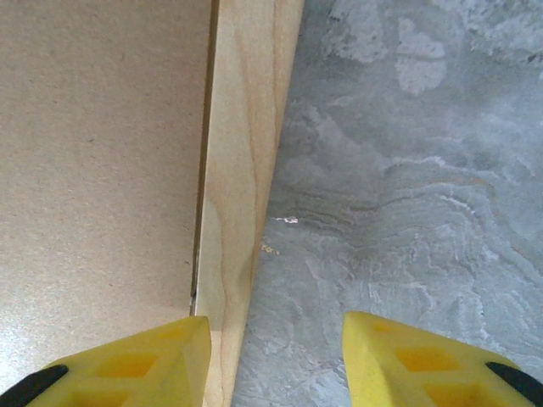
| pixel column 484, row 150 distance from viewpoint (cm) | 9 |
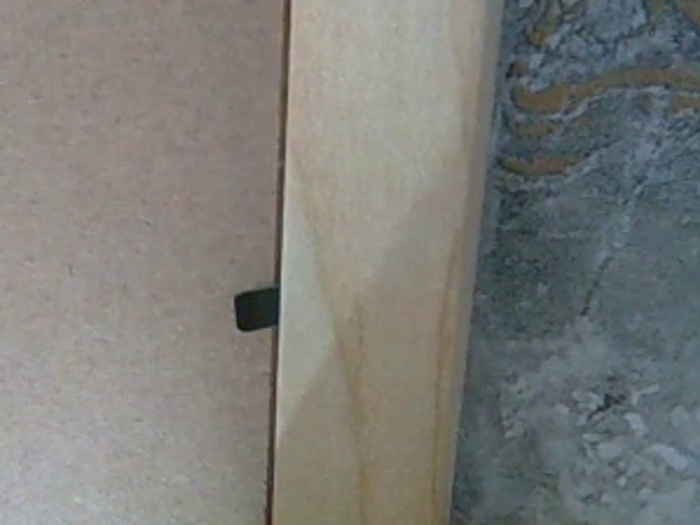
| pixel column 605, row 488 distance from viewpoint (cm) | 9 |
